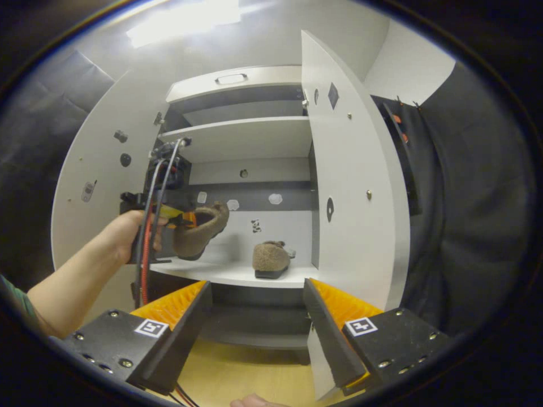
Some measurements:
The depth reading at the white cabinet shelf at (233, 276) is 39 centimetres.
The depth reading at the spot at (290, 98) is 51 centimetres.
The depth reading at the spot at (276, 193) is 66 centimetres.
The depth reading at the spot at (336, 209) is 24 centimetres.
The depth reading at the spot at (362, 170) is 15 centimetres.
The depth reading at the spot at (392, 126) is 75 centimetres.
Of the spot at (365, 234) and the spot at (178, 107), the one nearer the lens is the spot at (365, 234).
